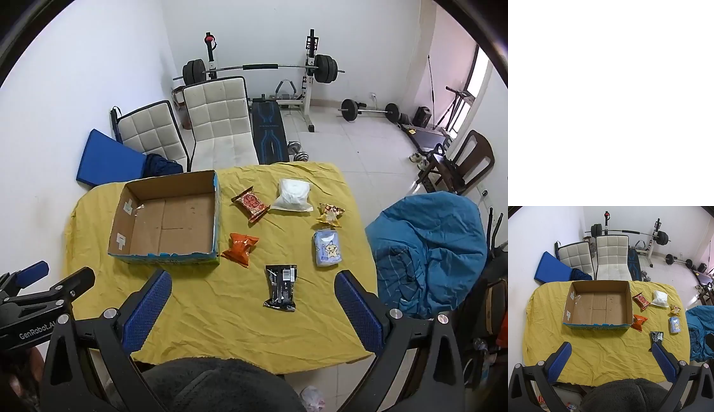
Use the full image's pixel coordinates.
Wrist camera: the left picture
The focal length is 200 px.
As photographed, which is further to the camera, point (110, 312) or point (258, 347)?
point (258, 347)

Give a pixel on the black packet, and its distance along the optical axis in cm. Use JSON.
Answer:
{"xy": [281, 286], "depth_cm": 46.0}

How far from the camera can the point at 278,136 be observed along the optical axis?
5.185ft

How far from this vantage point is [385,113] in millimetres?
1983

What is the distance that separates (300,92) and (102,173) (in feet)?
6.870

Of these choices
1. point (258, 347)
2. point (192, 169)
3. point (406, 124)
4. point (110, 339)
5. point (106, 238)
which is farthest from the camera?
point (406, 124)

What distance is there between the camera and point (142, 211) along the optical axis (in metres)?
0.600

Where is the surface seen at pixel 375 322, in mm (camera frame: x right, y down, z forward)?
(56, 50, 65)

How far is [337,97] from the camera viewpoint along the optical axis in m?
1.960

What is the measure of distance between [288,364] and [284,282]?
0.219 metres

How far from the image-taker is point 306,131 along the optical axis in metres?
1.831

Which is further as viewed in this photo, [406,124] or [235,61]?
[406,124]

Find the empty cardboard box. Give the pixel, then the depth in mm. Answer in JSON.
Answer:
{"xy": [172, 222], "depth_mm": 575}

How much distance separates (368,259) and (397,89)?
2663 millimetres

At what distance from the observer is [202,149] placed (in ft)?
3.862

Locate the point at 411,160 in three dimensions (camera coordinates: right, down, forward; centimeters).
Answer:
(179.3, -60.3, 159.8)

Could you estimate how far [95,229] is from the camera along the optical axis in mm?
564

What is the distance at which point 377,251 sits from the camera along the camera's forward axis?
2.366 ft

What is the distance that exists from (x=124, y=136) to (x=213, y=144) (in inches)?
23.00
